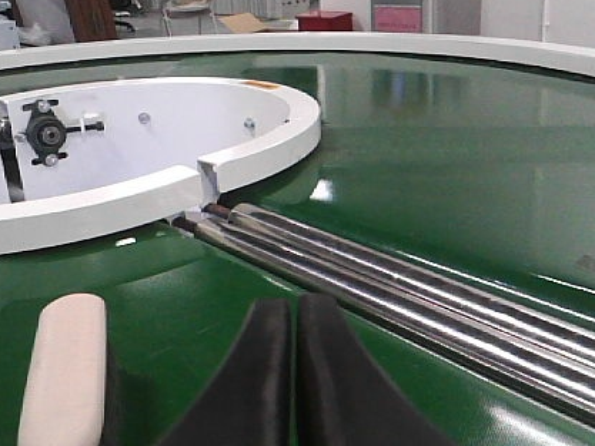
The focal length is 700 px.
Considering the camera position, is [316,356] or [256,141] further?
[256,141]

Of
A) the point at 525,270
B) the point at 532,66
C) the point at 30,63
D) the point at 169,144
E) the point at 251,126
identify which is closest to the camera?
the point at 525,270

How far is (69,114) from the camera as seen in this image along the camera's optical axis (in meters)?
1.130

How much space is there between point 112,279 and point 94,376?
0.747ft

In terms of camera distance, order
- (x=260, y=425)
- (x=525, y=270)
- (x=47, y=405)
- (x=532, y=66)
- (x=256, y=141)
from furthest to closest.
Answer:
(x=532, y=66) > (x=256, y=141) > (x=525, y=270) > (x=47, y=405) > (x=260, y=425)

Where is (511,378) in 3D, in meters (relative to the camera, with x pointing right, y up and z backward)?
(0.126, -0.091, -0.427)

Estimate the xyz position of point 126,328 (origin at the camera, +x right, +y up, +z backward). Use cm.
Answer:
(-12.0, -7.4, -50.1)

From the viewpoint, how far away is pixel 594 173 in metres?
0.739

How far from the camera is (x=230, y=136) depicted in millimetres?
1112

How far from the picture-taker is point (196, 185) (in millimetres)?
686

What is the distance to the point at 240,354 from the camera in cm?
9.9

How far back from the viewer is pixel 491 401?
16.00 inches

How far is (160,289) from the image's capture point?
55.2 centimetres

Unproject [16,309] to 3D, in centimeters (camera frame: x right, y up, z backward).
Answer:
(-21.0, -6.5, -53.3)

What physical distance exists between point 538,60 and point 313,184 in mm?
711

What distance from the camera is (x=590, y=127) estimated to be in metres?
0.894

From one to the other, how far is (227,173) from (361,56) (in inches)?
35.71

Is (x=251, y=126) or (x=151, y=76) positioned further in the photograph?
(x=151, y=76)

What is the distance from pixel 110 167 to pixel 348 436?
45.03 inches

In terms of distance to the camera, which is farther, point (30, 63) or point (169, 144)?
point (30, 63)

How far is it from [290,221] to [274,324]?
21.97 inches

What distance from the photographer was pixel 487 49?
1377mm

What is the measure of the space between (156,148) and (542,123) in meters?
0.605
